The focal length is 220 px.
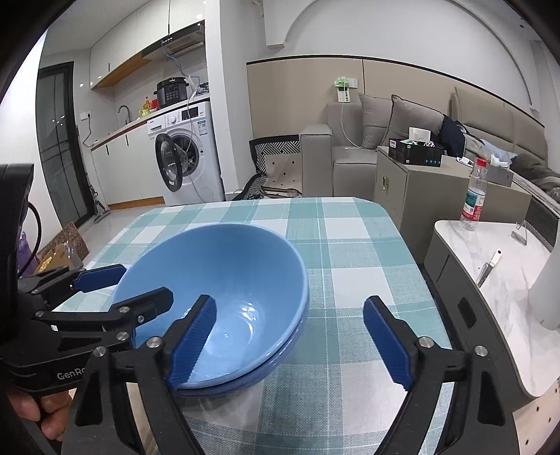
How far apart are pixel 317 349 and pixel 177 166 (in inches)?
57.46

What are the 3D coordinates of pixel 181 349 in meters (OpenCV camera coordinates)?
(-0.042, 0.041, 0.067)

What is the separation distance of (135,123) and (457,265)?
7.810 feet

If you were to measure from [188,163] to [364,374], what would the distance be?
1728 millimetres

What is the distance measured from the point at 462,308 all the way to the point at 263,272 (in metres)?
0.49

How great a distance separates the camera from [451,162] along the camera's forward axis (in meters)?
0.70

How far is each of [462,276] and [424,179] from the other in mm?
335

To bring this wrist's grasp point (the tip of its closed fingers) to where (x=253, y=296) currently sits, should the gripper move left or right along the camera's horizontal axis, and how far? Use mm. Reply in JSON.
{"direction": "left", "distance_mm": 38}

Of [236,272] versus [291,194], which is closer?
[236,272]

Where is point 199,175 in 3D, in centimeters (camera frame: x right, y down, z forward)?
(-71.8, -53.2, 154.1)

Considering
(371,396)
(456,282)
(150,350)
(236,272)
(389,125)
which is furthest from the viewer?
(389,125)

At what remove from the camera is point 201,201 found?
1667 millimetres

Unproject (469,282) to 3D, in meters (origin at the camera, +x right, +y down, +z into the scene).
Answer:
(0.413, 0.092, 0.359)

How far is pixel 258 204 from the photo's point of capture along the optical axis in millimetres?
510

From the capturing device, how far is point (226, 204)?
524 mm

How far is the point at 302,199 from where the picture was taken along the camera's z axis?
51.2 centimetres

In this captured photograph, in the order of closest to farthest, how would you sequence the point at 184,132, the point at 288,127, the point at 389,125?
the point at 389,125, the point at 184,132, the point at 288,127

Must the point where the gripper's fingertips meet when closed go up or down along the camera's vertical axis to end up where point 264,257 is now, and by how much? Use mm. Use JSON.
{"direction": "up", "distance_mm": 22}

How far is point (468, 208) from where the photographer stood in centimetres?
48.2

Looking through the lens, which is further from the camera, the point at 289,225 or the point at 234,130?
the point at 234,130

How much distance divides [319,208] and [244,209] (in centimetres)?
17.4

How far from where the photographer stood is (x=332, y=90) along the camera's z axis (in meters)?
1.50

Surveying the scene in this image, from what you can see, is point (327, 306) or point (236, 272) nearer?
point (236, 272)

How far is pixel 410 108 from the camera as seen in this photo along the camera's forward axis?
40.36 inches

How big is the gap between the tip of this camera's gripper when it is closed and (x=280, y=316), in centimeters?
5.3

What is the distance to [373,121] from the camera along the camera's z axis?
1358 mm

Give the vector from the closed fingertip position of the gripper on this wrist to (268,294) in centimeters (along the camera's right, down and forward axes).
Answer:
(-2.2, 1.3, 7.0)
